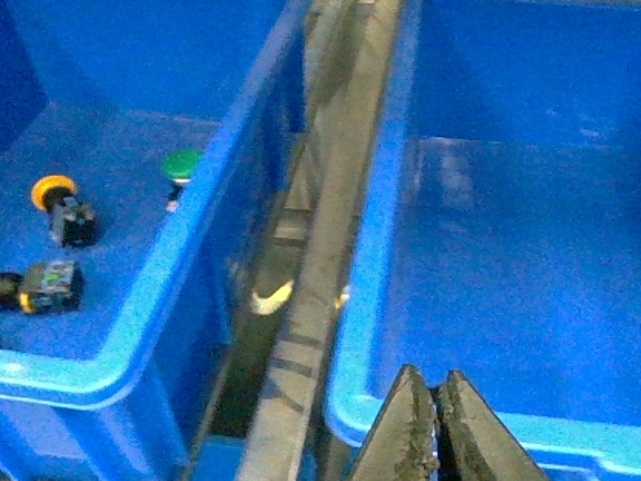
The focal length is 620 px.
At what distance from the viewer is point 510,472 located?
0.071 meters

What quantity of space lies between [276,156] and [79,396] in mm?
316

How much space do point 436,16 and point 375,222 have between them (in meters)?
0.363

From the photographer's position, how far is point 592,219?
1.985 feet

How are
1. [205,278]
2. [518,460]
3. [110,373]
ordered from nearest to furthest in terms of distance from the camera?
1. [518,460]
2. [110,373]
3. [205,278]

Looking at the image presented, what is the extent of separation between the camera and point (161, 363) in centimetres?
35.3

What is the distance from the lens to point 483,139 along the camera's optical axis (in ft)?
2.345

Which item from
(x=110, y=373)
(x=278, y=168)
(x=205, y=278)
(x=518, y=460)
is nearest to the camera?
(x=518, y=460)

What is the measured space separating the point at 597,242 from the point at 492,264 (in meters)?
0.112

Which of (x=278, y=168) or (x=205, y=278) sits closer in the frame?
(x=205, y=278)

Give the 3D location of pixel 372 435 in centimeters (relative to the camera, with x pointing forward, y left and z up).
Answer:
(7.9, -0.7, -2.5)

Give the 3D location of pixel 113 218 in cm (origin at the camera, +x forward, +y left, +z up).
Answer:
(61.7, 20.0, 2.1)

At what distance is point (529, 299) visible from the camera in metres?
0.532

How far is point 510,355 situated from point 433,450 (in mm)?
439

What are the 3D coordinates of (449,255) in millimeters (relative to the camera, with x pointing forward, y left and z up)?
(579, -123, -14)

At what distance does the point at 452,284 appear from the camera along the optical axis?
1.808 feet

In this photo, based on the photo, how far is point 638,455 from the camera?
0.241 metres

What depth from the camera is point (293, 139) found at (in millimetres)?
619

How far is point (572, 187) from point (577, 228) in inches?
2.68

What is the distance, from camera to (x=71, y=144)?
2.373ft

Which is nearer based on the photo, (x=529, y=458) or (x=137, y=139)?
(x=529, y=458)

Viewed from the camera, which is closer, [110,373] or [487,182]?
[110,373]

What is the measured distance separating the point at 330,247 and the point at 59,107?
45.3cm
